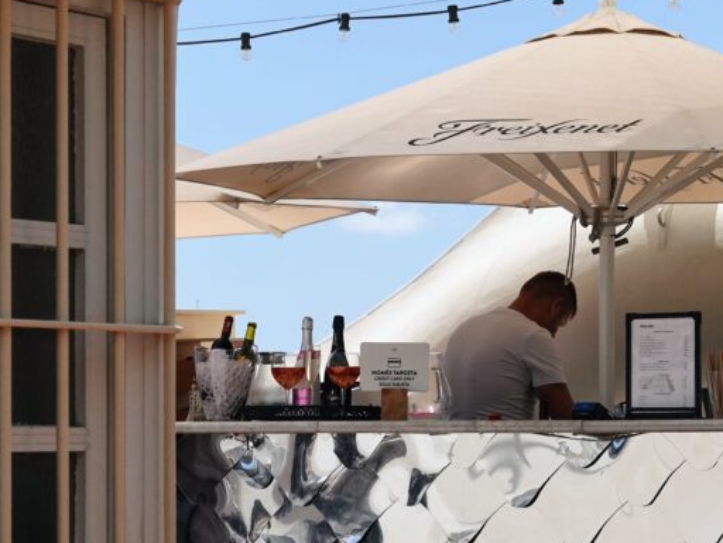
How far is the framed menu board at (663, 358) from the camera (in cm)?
492.6
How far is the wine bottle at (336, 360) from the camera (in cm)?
523.4
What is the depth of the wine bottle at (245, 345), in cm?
553.1
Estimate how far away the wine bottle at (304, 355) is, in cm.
530.1
